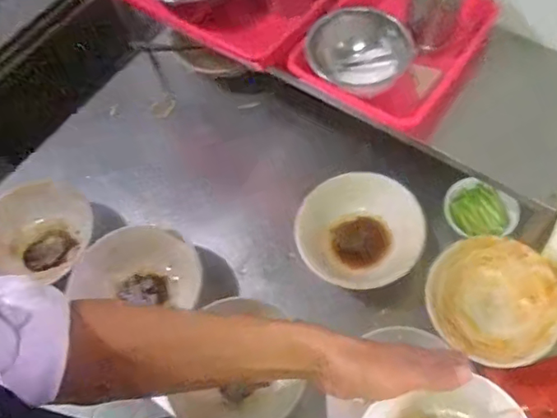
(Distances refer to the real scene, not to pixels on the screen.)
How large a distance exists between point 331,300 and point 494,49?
0.37 meters

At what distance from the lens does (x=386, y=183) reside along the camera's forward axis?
0.67m

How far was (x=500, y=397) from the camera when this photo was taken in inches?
17.13

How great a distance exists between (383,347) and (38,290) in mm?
281

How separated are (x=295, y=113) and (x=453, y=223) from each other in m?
0.30

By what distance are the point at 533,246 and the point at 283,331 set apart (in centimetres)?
34.0

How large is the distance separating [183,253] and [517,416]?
44.5cm

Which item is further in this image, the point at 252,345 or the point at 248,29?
the point at 248,29

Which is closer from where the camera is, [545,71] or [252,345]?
[252,345]

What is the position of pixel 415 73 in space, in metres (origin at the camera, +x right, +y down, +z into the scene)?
(0.167, -0.164, 0.618)

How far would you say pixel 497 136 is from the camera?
0.67 m

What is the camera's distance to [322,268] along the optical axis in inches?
26.23

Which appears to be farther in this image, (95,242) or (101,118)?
(101,118)

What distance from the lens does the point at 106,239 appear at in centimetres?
68.5

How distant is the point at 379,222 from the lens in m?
0.67

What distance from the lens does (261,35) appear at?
69.6 centimetres

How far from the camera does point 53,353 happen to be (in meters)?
0.42

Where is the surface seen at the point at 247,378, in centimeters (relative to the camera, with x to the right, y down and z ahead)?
(-2.6, 14.7, 45.4)

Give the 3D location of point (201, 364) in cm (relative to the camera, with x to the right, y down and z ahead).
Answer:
(-6.4, 13.3, 45.4)

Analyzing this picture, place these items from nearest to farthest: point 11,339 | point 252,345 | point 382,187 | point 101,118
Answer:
1. point 11,339
2. point 252,345
3. point 382,187
4. point 101,118

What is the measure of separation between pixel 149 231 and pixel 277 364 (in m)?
0.30

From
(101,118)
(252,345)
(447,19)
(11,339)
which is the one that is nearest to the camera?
(11,339)

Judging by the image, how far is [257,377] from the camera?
0.45 m
